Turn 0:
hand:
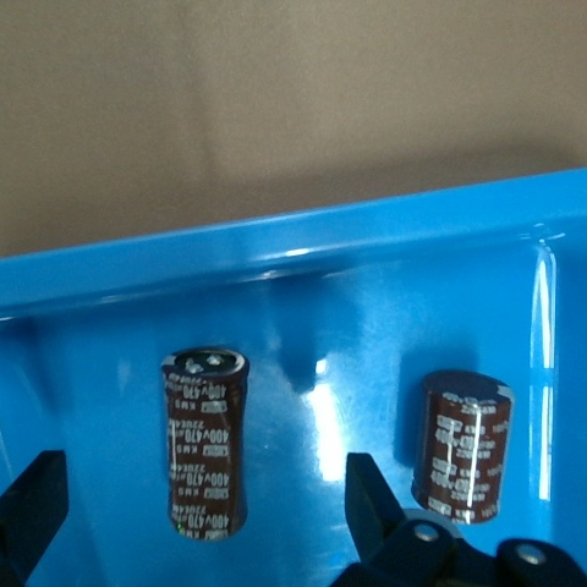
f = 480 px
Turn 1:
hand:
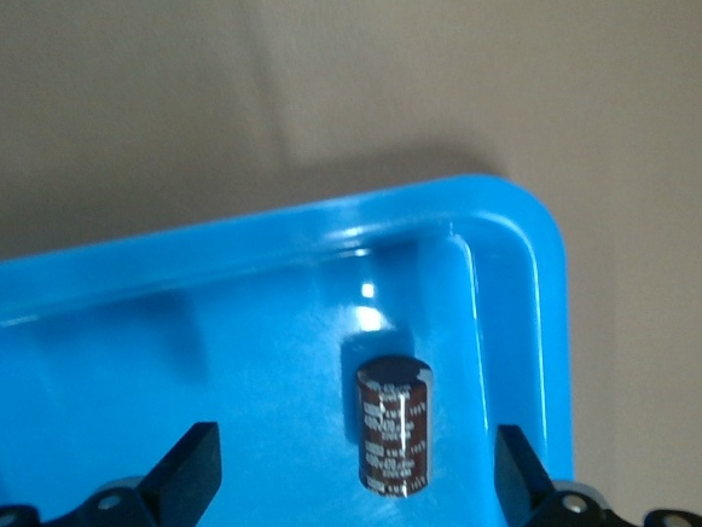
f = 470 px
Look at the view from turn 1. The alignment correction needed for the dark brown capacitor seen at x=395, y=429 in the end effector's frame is 0.014m to the right and 0.006m up.
